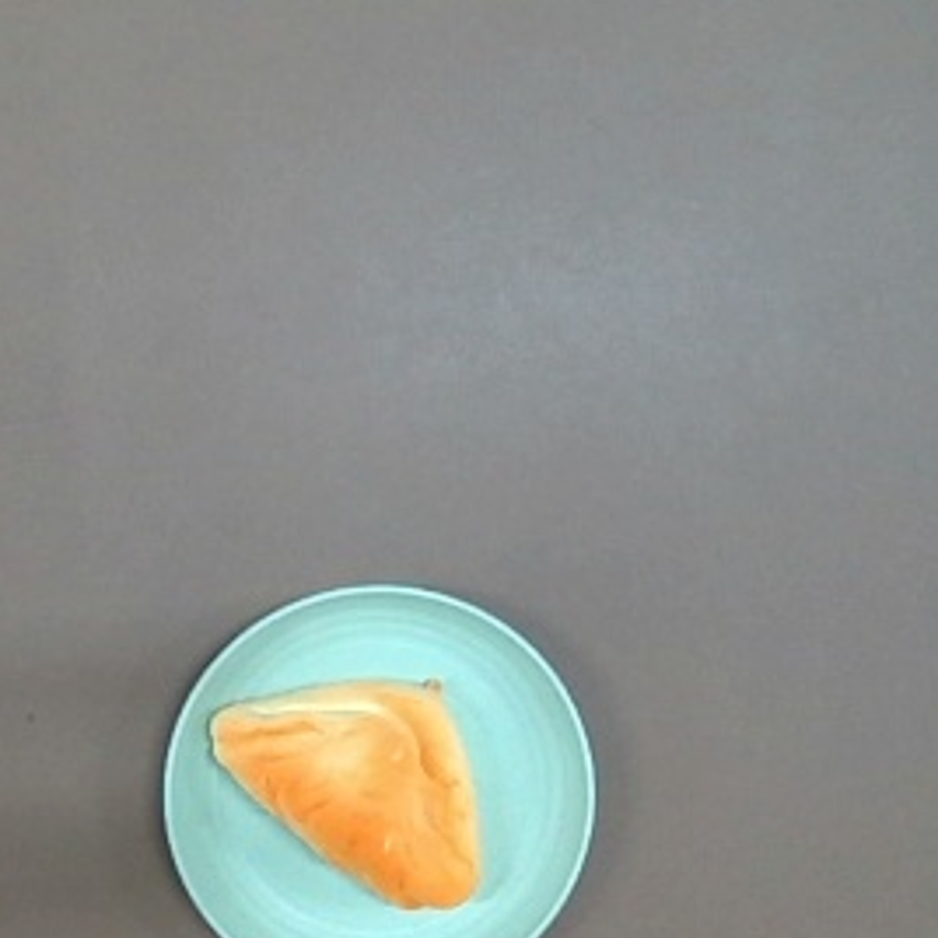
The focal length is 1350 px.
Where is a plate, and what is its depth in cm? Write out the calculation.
Pixel: (288, 915)
Edge pixels: (166, 794), (593, 794)
Size in the image = 593 − 166 = 427 px
True size ≈ 20.1 cm
Depth = focal length × true size / size in the image = 1350 × 20.1 / 427 = 63.5 cm
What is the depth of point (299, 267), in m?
0.626
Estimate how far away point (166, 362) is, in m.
0.631
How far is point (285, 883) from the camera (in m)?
0.646
